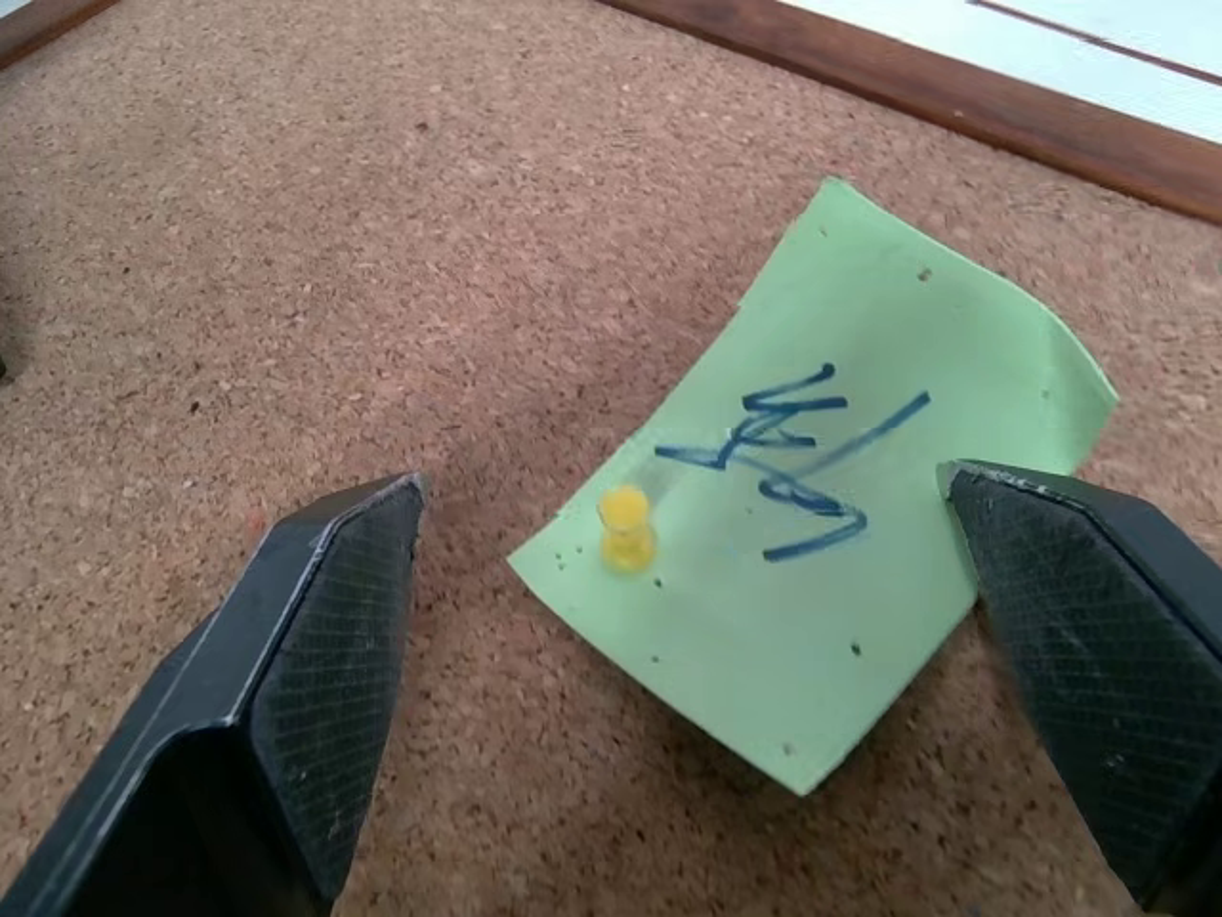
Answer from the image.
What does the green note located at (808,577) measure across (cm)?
~5.3 cm
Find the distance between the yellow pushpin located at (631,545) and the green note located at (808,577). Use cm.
~2.5 cm
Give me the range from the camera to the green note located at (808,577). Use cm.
~10.2 cm
